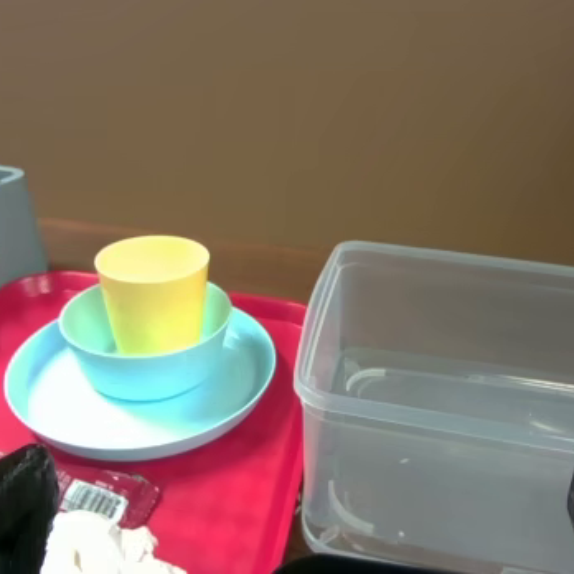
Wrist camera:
Q: The red wrapper located at (114,494) must be brought in line with the gripper. Does it move left or right in the image? Format: JSON
A: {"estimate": "right"}
Q: Should the gripper translate right or left in the image frame to increase separation from the white napkin located at (93,548)? Format: JSON
A: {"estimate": "right"}
Q: Is it true that advancing the gripper 230 millimeters would make its fingertips overshoot the red wrapper located at (114,494)? Format: JSON
A: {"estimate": true}
